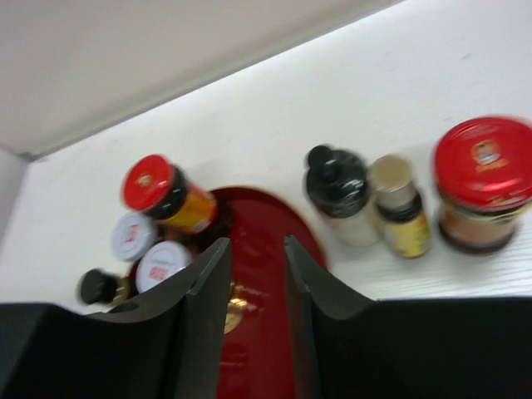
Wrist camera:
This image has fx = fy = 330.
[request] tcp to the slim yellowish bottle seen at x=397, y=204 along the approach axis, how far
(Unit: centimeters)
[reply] 6.2 cm
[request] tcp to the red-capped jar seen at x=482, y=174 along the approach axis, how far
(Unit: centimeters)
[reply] 5.9 cm
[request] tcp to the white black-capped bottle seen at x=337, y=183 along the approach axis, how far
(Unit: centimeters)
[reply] 10.1 cm
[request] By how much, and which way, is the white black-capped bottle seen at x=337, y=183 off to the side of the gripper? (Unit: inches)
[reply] right 2.4 in
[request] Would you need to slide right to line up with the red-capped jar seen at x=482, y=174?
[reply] yes
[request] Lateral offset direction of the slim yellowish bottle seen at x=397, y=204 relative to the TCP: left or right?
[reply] right
